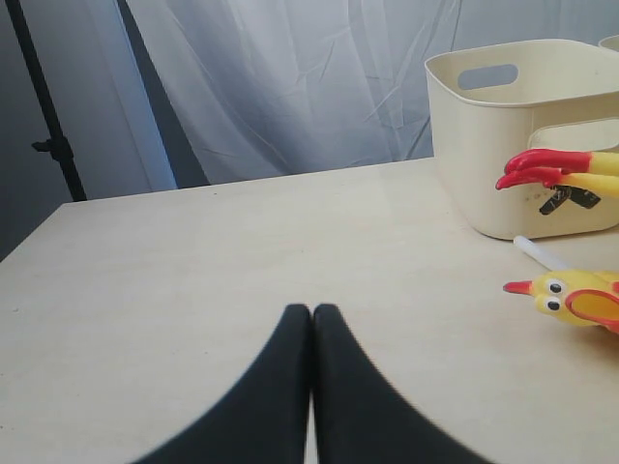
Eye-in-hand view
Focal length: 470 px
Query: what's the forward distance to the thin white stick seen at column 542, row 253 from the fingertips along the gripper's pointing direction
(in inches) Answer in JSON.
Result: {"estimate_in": 11.8}
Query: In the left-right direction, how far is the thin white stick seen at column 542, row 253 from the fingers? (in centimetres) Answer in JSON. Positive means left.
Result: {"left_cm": -21.4}
